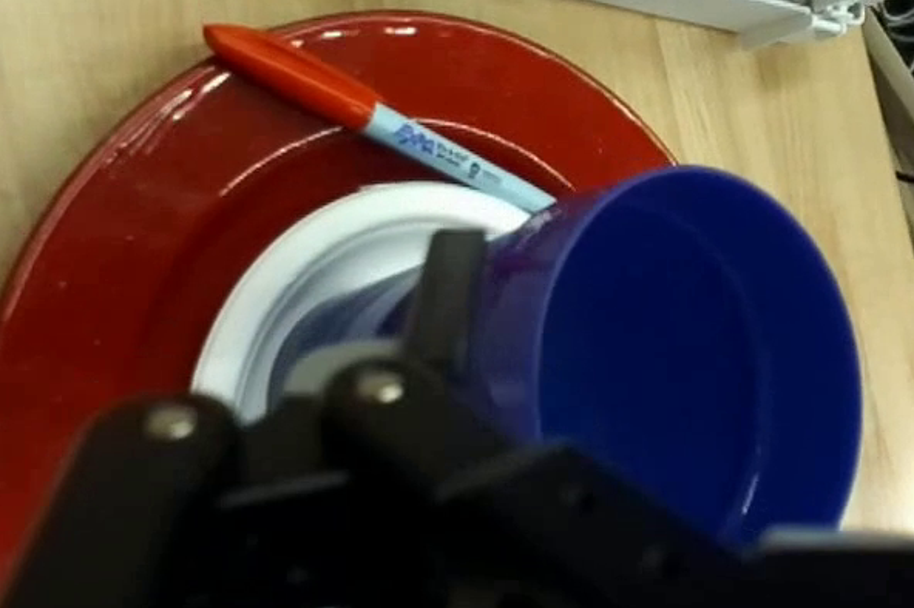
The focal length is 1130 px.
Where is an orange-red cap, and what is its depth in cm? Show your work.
Location: (266, 57)
Edge pixels: (204, 27), (372, 115)
Span in the image = sqrt((372 - 204)^2 + (115 - 27)^2) = 190 px
Real span ≈ 5.2 cm
Depth = focal length * real span / span in the image = 1130 * 5.2 / 190 = 30.9 cm
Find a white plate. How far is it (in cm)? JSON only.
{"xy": [355, 243], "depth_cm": 33.1}
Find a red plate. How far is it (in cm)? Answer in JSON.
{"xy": [218, 165], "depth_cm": 30.9}
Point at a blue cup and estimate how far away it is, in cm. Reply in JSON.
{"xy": [664, 358], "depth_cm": 26.6}
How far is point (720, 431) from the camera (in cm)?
26.6
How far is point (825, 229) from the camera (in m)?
0.483
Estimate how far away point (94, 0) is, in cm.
31.7
